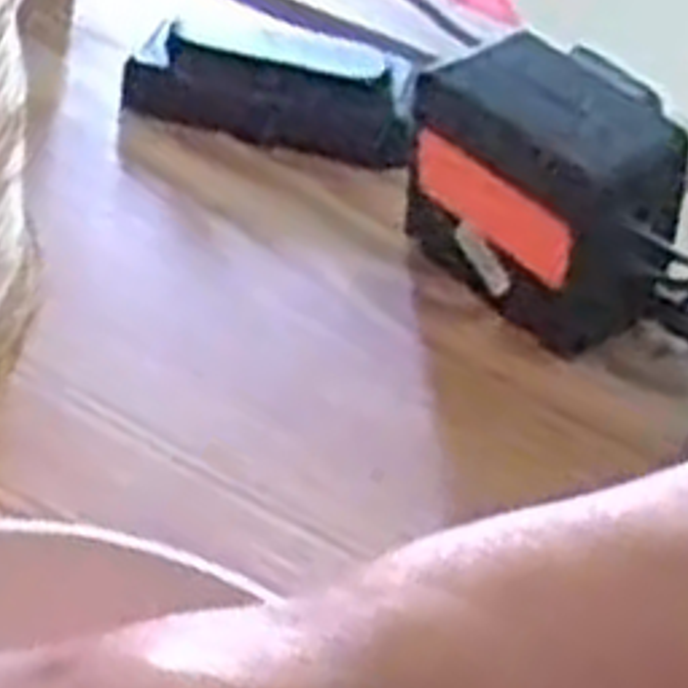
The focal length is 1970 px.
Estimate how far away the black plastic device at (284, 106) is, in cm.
72.2
